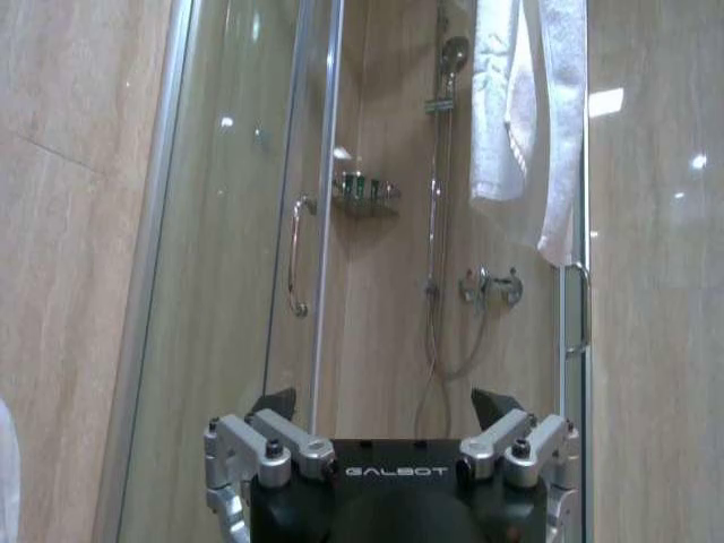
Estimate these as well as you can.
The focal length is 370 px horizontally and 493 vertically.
Query: Depth ordering question: the spot at pixel (561,113) in front of the spot at pixel (328,315) relative to the camera?
Result: yes
Query: Can you tell if the spot at pixel (595,188) is closer to the camera than the spot at pixel (88,46)?
Result: no
Query: Need the farther of the spot at pixel (439,231) and the spot at pixel (234,367) from the camera.
Result: the spot at pixel (439,231)
Query: How far is the spot at pixel (561,113) from the spot at pixel (234,367)?
Result: ~54.8 cm
Query: Measure the straight-line distance from the spot at pixel (88,46) to the spot at pixel (439,231).
Result: ~102.2 cm
Query: What is the true 3D distance from the spot at pixel (328,315) to the spot at pixel (367,345)?
Result: ~16.8 cm
